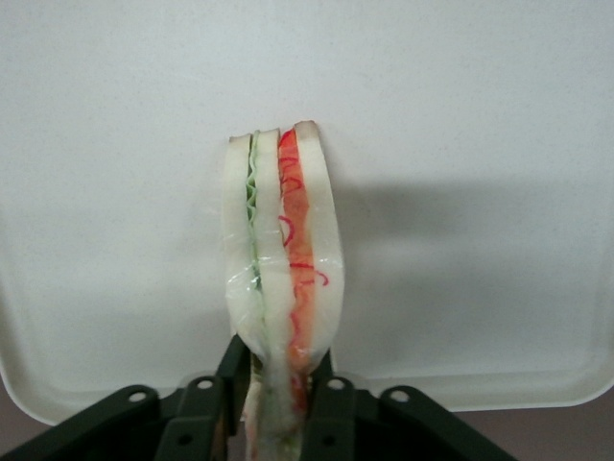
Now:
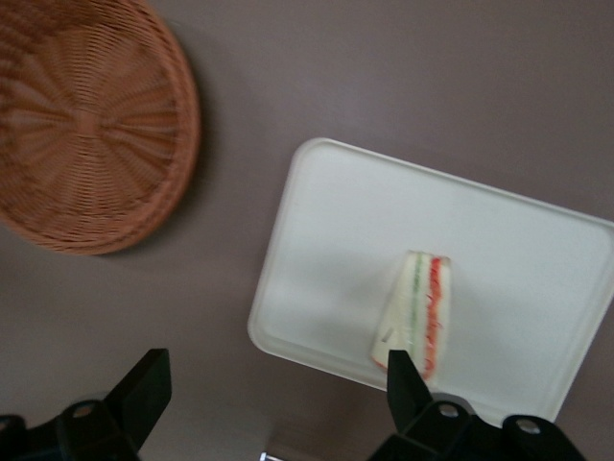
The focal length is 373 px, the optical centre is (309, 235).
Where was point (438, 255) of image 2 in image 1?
[291, 125]
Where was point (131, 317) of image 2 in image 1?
out of view
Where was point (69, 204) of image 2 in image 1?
out of view
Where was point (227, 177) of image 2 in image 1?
out of view
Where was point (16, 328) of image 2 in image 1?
out of view
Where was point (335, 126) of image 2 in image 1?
out of view
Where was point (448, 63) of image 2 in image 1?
out of view
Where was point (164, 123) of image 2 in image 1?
out of view
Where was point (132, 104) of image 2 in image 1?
out of view
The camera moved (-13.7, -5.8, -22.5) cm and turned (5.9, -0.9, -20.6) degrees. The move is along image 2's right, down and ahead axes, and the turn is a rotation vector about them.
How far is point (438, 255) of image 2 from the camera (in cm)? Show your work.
Match in image 1: (291, 125)
Lens distortion: small
Without the rotation = (291, 125) rotated by (-5.9, 0.9, 20.6) degrees = (329, 167)
Parallax in x = 329 - 438 = -109 px
Pixels from centre = 329 - 309 = 20 px
Depth = (focal length * move right - pixels from centre * move ahead) / parallax = (373 * (-13.7) - 20 * (-22.5)) / (-109) = (-5110.1 - (-450)) / (-109) = -4660.1 / (-109) = 42.8 cm
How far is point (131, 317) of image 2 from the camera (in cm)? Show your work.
Match in image 1: out of view, so can't triangulate
Depth ≈ 48.0 cm
